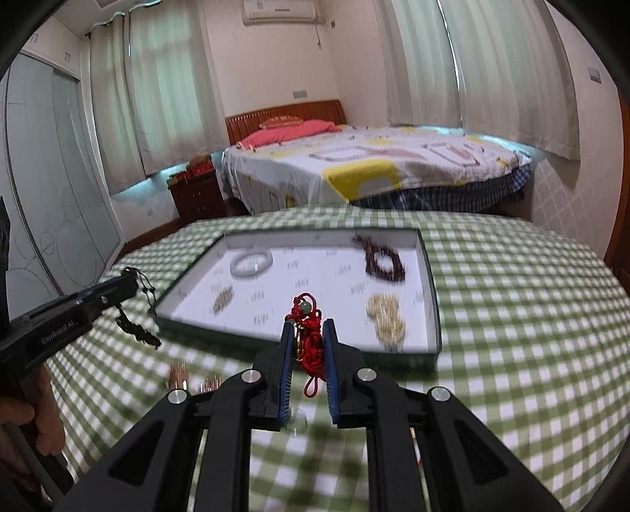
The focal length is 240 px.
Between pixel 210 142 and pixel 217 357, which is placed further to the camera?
pixel 210 142

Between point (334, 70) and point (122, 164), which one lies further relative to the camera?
point (334, 70)

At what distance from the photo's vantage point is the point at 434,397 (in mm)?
59

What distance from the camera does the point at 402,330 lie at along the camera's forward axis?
0.688 feet

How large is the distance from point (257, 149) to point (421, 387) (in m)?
1.887

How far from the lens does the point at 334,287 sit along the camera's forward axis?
29.4 centimetres

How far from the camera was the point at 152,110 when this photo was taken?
5.146 feet

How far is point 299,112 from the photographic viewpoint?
2273 mm

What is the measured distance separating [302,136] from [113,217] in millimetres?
2106

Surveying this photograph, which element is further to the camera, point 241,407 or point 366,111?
point 366,111

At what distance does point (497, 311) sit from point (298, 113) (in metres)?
2.750

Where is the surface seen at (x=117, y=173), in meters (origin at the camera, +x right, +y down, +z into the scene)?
(-1.886, -0.962, 1.706)

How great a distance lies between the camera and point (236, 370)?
8.48 inches

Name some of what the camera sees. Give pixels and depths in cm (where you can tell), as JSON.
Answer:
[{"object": "red knotted cord charm", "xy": [309, 334]}, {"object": "tray", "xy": [427, 276], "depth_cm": 24.5}]

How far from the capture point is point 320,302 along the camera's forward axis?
27.7cm

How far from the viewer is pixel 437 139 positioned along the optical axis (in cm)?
102.6

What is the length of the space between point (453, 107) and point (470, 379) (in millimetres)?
1838

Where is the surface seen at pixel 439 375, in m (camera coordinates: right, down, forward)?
(0.115, 0.091, 0.172)
